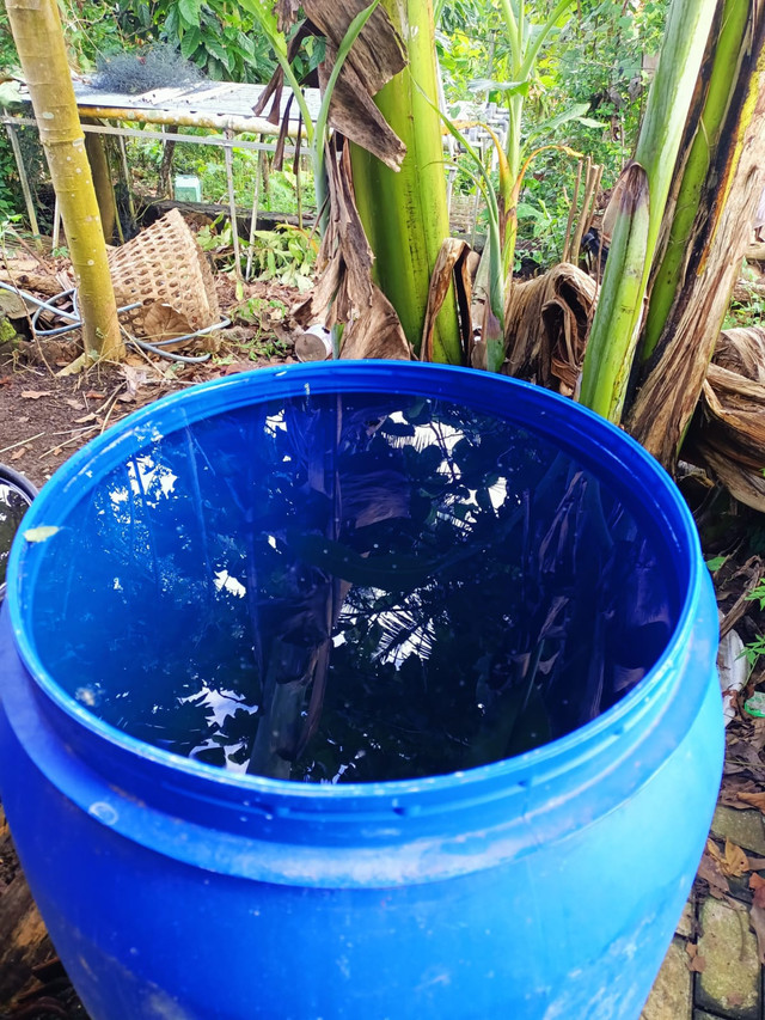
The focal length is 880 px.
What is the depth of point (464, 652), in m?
1.66
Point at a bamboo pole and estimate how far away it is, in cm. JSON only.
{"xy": [232, 205], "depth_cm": 421.7}
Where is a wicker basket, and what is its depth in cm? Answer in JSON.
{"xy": [165, 275], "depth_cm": 354.2}
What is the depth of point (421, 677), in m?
1.64
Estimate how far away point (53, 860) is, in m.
1.13
